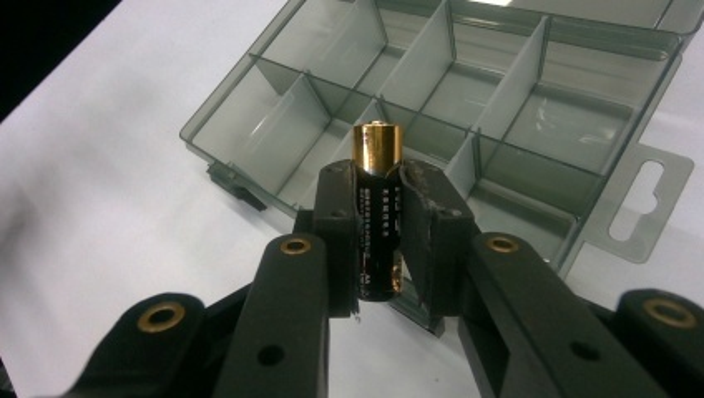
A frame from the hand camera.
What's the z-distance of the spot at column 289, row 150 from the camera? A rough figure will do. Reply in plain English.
Maybe 205 millimeters.
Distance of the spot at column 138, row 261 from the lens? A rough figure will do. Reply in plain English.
The camera is 230 millimeters from the spot at column 138, row 261.
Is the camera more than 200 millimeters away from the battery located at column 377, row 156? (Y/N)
N
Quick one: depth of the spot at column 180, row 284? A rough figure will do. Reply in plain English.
Roughly 211 millimeters.
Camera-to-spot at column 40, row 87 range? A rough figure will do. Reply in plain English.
383 millimeters or so.
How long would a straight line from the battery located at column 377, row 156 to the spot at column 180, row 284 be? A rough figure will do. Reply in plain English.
I get 175 millimeters.
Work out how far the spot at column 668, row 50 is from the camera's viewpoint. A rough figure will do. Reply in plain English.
133 millimeters, roughly.
